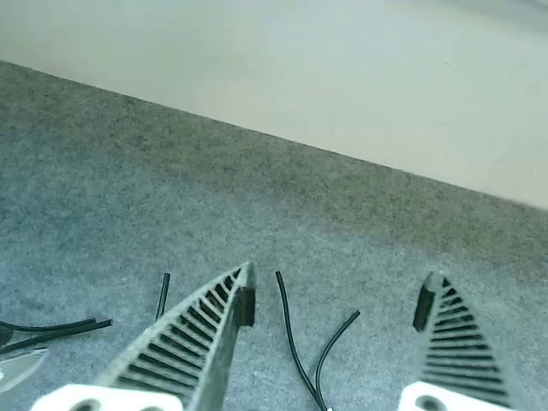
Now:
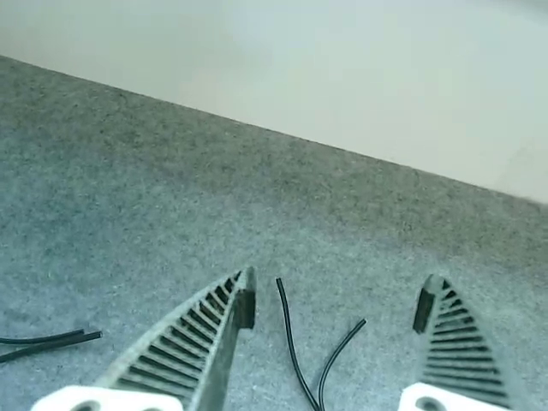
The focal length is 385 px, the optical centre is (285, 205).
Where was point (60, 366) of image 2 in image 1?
[73, 352]
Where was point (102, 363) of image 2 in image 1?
[112, 349]
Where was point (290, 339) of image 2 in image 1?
[289, 329]
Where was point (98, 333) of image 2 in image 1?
[109, 321]
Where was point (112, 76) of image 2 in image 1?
[122, 84]
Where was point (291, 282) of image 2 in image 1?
[289, 275]
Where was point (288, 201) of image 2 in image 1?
[286, 200]
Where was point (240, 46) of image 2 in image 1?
[242, 56]
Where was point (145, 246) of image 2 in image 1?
[152, 241]
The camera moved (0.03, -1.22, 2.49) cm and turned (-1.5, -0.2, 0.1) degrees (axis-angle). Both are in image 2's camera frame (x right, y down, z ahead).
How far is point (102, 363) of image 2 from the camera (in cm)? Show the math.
Same point in image 1: (112, 349)
Lens distortion: small
With the camera's turn undone = (112, 349) rotated by (1.5, 0.2, -0.1) degrees = (115, 338)
Shift in y = 338 - 363 = -25 px
Pixels from centre = 338 - 205 = 133 px
Depth = (focal length * move down - pixels from centre * move ahead) / shift = (385 * (-1.22) - 133 * 2.49) / (-25) = (-469.7 - 331.17) / (-25) = -800.87 / (-25) = 32.0 cm
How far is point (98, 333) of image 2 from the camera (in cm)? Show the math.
Same point in image 1: (109, 321)
Lens distortion: small
With the camera's turn undone = (109, 321) rotated by (1.5, 0.2, -0.1) degrees = (112, 310)
Shift in y = 310 - 333 = -23 px
Pixels from centre = 310 - 205 = 105 px
Depth = (focal length * move down - pixels from centre * move ahead) / shift = (385 * (-1.22) - 105 * 2.49) / (-23) = (-469.7 - 261.45) / (-23) = -731.15 / (-23) = 31.8 cm
